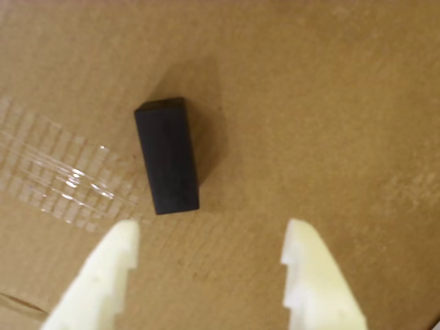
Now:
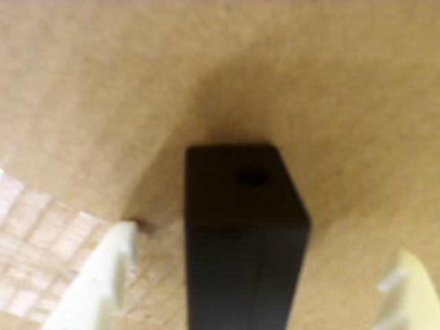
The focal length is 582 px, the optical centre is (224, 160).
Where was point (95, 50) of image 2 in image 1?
[100, 62]
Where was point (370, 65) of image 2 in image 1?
[225, 55]
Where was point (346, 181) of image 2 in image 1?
[229, 116]
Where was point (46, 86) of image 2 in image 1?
[79, 81]
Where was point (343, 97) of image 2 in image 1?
[216, 72]
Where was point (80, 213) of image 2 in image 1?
[100, 147]
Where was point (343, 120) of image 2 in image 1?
[219, 83]
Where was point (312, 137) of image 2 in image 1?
[206, 94]
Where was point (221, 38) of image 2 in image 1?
[154, 50]
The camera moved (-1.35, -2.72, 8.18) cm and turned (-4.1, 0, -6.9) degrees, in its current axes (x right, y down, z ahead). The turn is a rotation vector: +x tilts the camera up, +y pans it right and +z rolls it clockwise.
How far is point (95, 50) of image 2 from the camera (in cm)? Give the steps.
Same point in image 1: (100, 62)
Lens distortion: small
Without the rotation = (100, 62) rotated by (4.1, 0, 6.9) degrees = (113, 4)
Disparity in y = 4 - 50 = -46 px
Pixels from centre = 4 - 160 = -156 px
Depth = (focal length * move down - pixels from centre * move ahead) / disparity = (582 * (-2.72) - (-156) * 8.18) / (-46) = (-1583.04 - (-1276.08)) / (-46) = -306.96 / (-46) = 6.7 cm
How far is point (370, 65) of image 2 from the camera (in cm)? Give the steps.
Same point in image 1: (225, 55)
Lens distortion: small
Without the rotation = (225, 55) rotated by (4.1, 0, 6.9) degrees = (240, 12)
Disparity in x = 240 - 370 = -130 px
Pixels from centre = 240 - 224 = 16 px
Depth = (focal length * move right - pixels from centre * move ahead) / disparity = (582 * (-1.35) - 16 * 8.18) / (-130) = (-785.7 - 130.88) / (-130) = -916.58 / (-130) = 7.1 cm
